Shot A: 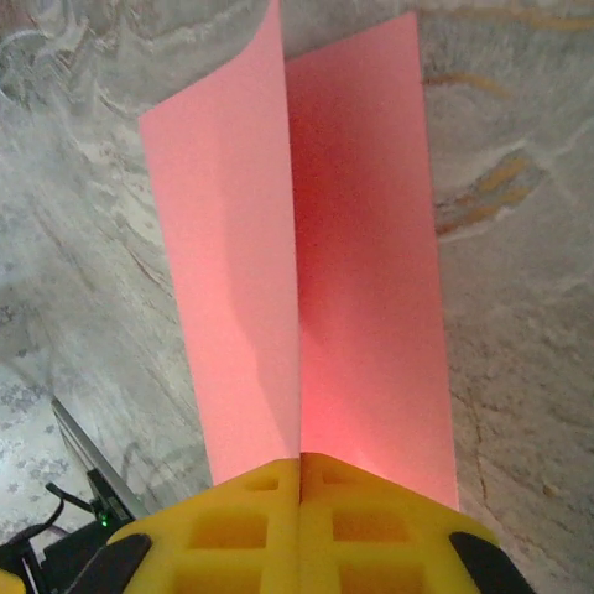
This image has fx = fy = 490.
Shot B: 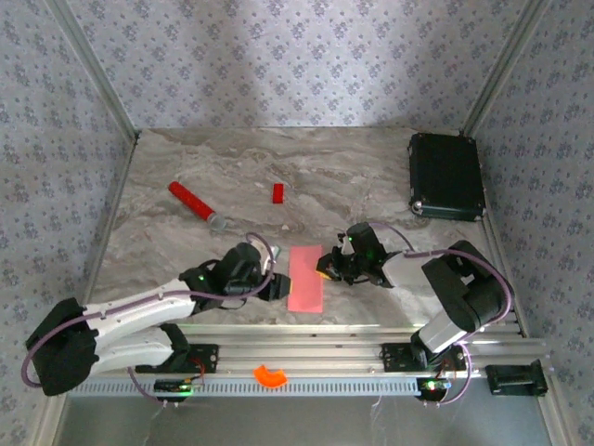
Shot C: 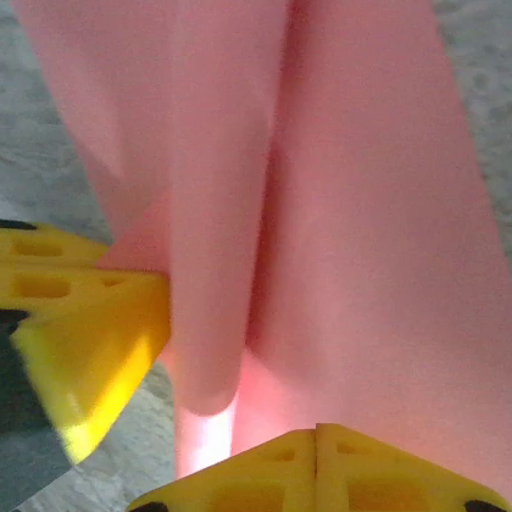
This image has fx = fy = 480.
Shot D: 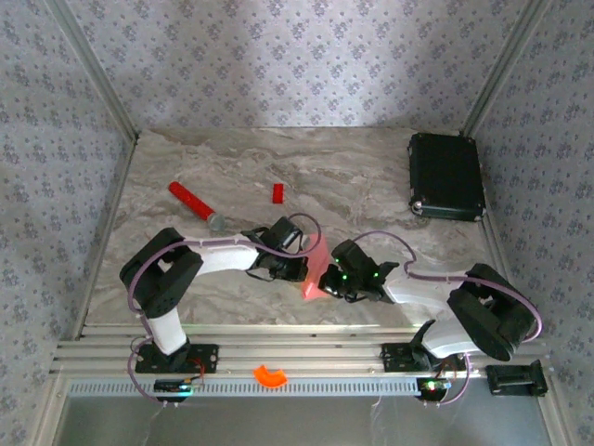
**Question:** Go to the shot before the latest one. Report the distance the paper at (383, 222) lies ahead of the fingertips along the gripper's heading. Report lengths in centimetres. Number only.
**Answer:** 0.5

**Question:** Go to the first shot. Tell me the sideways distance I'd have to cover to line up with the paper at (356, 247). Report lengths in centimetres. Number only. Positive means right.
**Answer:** 1.0

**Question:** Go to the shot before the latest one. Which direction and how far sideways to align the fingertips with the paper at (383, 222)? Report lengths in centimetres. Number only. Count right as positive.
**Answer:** 1.1

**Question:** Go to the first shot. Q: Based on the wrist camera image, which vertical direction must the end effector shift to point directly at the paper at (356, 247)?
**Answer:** up

